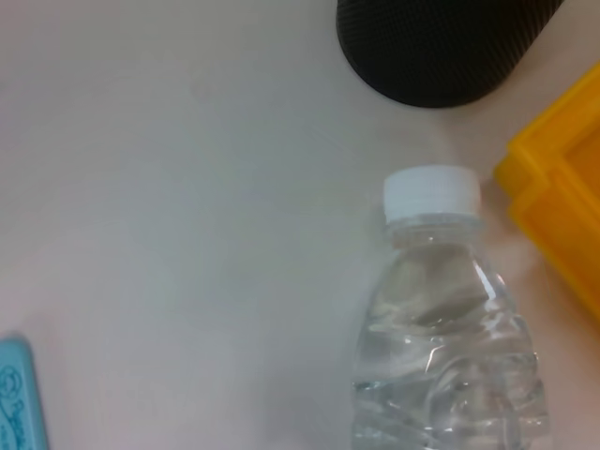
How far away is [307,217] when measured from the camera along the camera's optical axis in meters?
0.222

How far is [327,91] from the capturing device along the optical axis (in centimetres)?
23.3

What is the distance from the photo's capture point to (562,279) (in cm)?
21.9

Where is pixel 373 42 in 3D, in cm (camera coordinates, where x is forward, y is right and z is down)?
(20.8, 2.4, -6.7)

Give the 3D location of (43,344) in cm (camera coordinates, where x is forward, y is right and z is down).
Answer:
(20.9, -9.6, 4.3)

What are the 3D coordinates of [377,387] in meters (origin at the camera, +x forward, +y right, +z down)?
(0.204, 0.025, 0.058)

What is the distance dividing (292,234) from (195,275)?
0.040 meters

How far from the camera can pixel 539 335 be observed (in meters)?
0.214

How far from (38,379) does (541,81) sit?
0.745ft

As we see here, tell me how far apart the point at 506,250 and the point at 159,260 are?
13.4 centimetres

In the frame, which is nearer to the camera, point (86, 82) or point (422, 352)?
point (422, 352)

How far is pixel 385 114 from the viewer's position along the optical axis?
232 millimetres

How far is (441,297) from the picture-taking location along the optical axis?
205mm

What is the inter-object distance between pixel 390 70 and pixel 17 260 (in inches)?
6.20

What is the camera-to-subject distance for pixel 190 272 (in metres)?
0.216

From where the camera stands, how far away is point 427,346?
20.1 centimetres

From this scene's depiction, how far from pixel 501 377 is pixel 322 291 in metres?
0.069

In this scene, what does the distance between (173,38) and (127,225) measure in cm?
8.0

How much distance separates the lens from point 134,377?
0.680 ft
